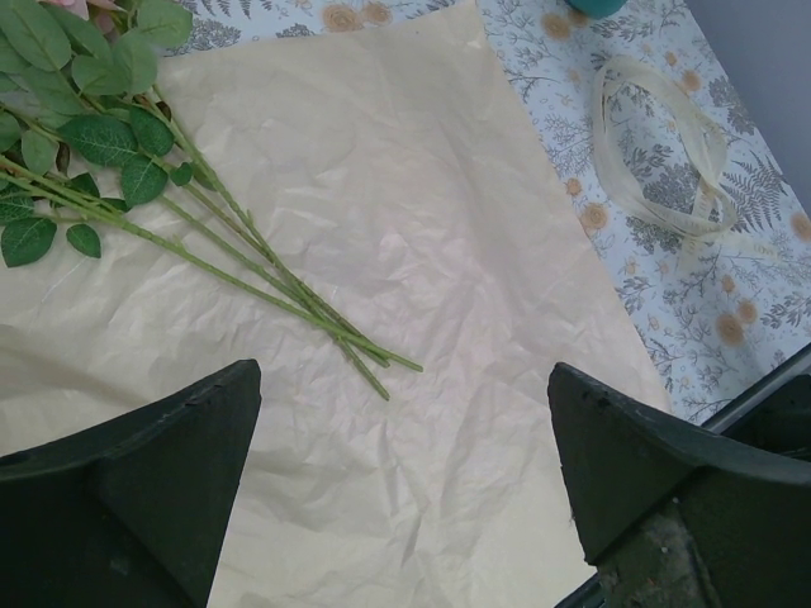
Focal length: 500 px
Q1. 0.2 metres forward along the gripper axis — would that still leave it short of the paper near column 382, row 151? Answer yes or no.
A1. Yes

Q2. Would you say the paper near column 382, row 151 is left or right of the gripper? Answer in a sentence.
A2. To reach the paper near column 382, row 151, the hand has to go left.

